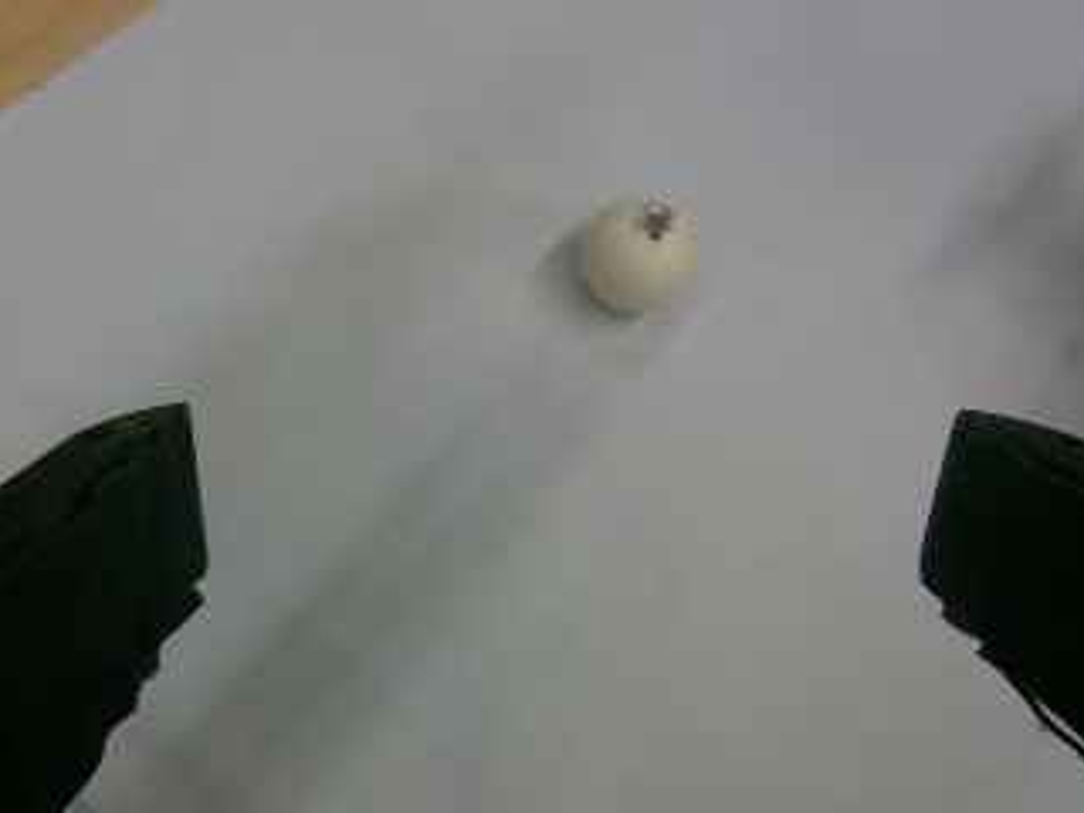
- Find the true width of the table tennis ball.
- 0.037 m
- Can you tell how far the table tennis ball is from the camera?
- 0.245 m
